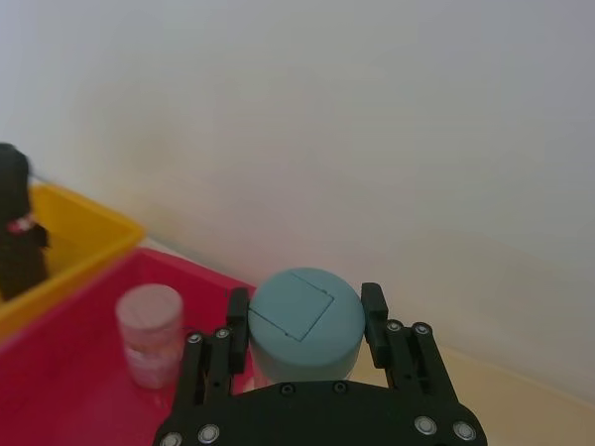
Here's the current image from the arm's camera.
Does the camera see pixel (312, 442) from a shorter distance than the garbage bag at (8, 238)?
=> Yes
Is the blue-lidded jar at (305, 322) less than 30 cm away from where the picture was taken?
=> Yes
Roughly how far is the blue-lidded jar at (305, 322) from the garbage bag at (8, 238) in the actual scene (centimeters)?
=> They're about 34.5 cm apart.
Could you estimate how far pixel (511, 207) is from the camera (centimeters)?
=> Somewhere near 30.2 cm.
